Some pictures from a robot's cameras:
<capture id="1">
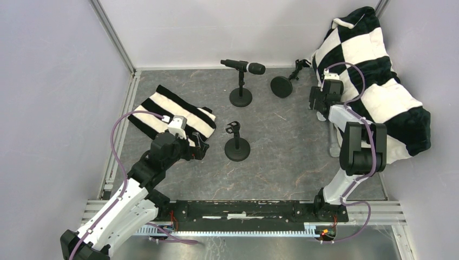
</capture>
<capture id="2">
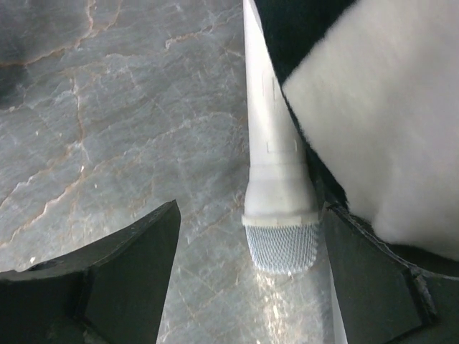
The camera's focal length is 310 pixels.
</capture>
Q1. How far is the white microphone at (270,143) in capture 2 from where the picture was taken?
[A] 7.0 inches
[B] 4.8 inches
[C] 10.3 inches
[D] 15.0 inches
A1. [A]

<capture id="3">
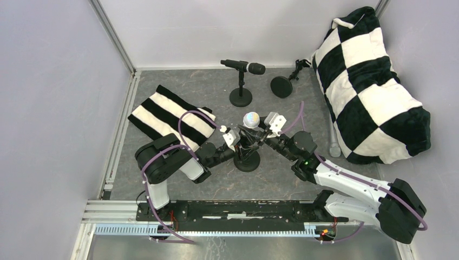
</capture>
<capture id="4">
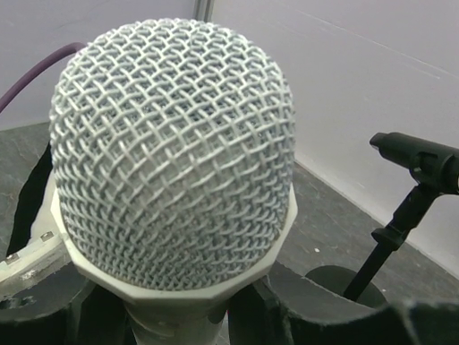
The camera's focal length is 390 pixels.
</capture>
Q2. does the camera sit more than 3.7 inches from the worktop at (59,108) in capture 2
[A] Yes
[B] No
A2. [A]

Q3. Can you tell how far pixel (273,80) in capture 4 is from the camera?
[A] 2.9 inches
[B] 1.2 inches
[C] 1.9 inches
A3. [A]

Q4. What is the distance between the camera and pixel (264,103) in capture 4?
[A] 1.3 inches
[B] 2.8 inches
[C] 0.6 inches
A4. [B]

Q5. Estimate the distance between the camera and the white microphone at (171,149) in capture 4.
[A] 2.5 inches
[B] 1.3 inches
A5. [A]

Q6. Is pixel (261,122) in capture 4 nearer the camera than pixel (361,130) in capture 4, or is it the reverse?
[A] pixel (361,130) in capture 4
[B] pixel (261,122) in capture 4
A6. [B]

